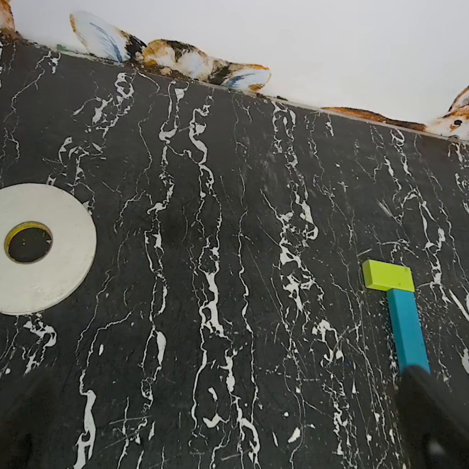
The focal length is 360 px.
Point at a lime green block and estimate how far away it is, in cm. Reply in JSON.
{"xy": [384, 275], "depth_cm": 43.0}
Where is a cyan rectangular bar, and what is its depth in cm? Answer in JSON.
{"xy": [409, 341], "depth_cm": 39.3}
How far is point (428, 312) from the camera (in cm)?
44.0
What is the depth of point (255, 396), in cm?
33.8
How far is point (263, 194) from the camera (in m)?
0.46
